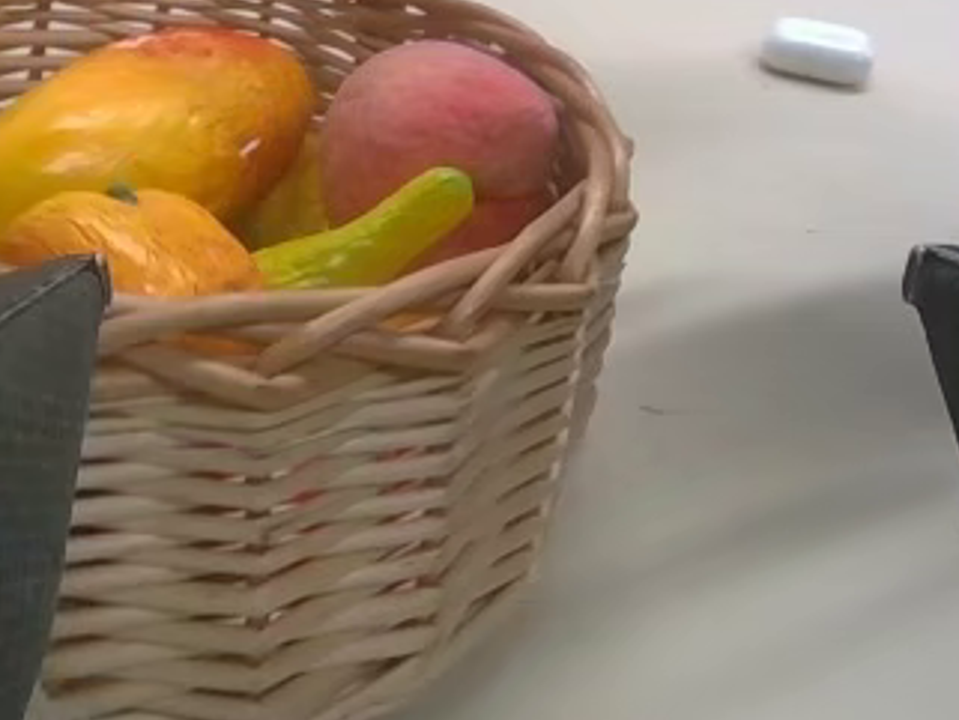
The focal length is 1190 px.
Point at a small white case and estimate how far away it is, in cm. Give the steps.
Location: (805, 49)
Edge pixels: (766, 39), (871, 63)
Span in the image = √((871 − 766)² + (63 − 39)²) = 108 px
Real span ≈ 5.0 cm
Distance from the camera = focal length × real span ÷ span in the image = 1190 × 5.0 ÷ 108 = 55.1 cm
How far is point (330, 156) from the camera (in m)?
0.296
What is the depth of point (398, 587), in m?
0.224
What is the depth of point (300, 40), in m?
0.359
